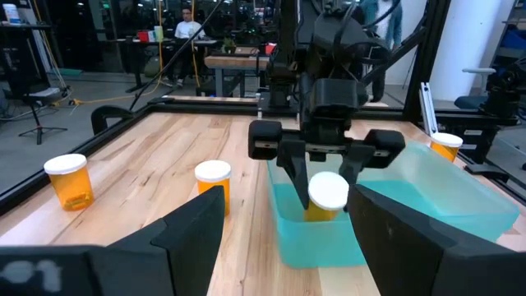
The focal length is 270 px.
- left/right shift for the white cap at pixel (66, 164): left: 0.259m
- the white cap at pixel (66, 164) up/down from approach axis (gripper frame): down: 0.073m
